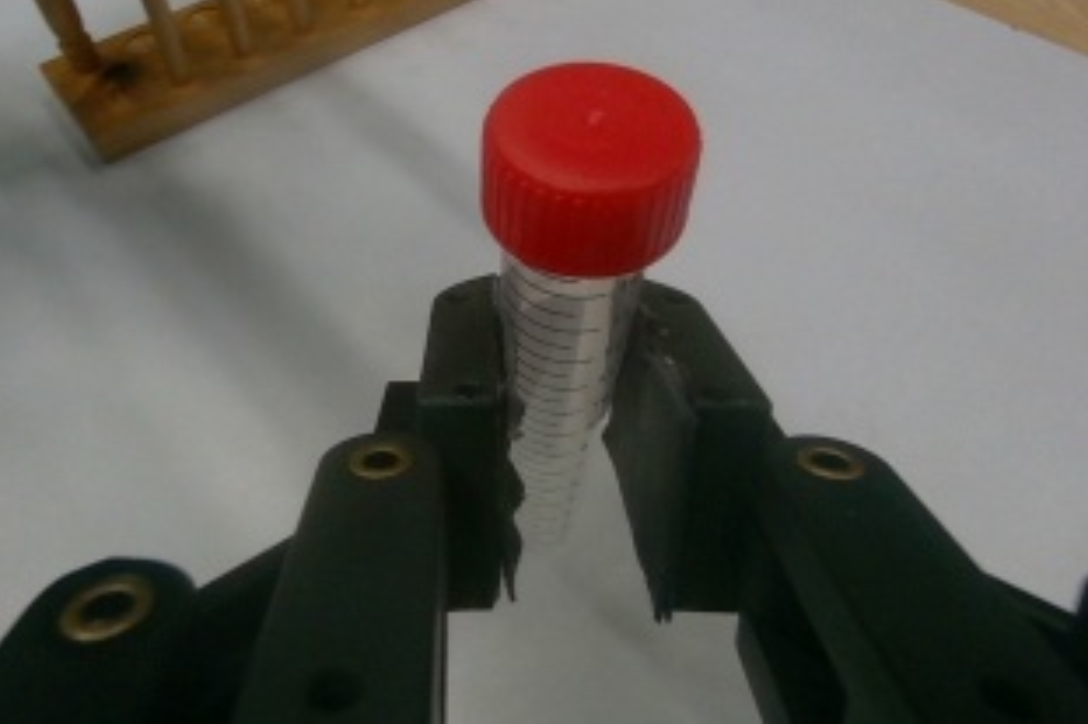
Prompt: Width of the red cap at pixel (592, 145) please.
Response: about 18 mm

